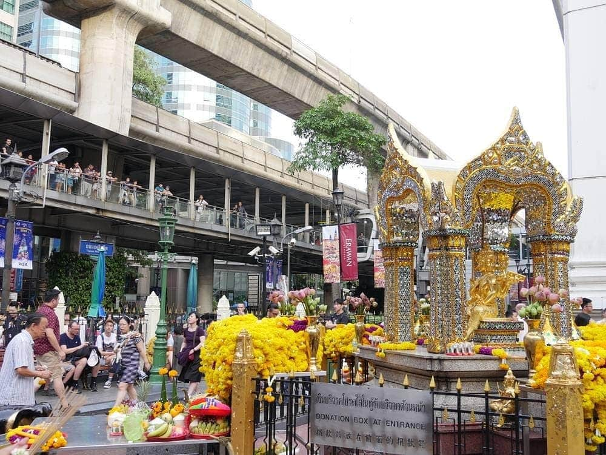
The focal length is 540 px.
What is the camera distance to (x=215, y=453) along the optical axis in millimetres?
6484

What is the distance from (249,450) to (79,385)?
958 centimetres

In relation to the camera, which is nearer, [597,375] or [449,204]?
[597,375]

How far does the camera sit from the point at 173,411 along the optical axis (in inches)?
260

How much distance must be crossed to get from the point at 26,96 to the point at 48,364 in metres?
16.9

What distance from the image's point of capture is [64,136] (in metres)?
25.3

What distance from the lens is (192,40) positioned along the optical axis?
1094 inches

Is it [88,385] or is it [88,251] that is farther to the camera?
[88,251]

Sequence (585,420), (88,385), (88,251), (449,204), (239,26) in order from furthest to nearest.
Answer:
(239,26) → (88,251) → (88,385) → (449,204) → (585,420)

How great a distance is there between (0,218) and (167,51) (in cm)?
1304

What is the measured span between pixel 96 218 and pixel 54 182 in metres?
4.91

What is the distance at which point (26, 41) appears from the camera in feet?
252

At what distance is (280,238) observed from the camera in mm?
31703

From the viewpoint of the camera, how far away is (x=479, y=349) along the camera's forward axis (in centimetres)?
807

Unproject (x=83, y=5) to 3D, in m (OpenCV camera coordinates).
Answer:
(-10.16, -10.27, 24.78)

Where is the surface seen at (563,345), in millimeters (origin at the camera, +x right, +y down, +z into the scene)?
(2345, 1062, 4828)

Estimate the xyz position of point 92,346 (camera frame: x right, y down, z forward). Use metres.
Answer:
(-5.53, 3.13, 14.08)

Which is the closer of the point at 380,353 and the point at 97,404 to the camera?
the point at 380,353

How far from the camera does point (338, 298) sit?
2609cm

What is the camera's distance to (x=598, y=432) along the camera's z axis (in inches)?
203

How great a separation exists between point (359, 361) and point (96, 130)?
18.3 m

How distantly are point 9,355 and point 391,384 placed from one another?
18.4ft

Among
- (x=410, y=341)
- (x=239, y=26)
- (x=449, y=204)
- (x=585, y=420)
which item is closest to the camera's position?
(x=585, y=420)
